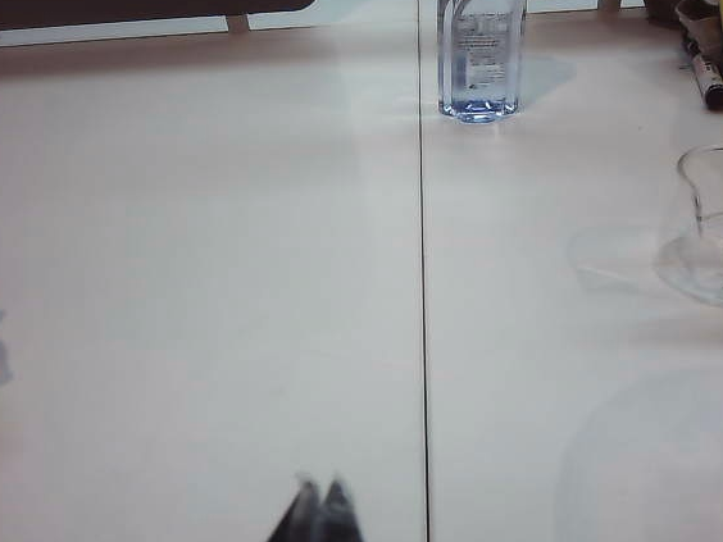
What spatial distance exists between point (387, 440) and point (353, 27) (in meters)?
0.528

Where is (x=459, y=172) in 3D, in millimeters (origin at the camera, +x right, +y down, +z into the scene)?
(65, -66, 386)

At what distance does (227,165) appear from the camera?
42.1 cm

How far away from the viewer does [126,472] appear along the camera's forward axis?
233mm

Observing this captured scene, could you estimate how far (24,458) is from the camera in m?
0.243

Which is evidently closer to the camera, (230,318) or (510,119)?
(230,318)

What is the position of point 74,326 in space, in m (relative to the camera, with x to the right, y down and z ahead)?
(-0.145, 0.028, 0.303)

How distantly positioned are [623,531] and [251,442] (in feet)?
0.460

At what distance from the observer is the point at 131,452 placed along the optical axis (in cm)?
24.0

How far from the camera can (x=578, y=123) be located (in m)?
0.423

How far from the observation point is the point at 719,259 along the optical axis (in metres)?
0.287

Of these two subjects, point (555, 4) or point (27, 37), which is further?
point (27, 37)

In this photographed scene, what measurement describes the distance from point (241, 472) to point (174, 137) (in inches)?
12.42

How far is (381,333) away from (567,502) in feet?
0.358

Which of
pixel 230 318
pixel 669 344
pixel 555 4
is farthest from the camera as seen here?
pixel 555 4

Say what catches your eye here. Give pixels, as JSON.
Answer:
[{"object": "clear blue-capped plastic bottle", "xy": [482, 45]}]

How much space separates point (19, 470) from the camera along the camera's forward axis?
9.39 inches

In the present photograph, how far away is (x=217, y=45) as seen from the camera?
0.627 metres
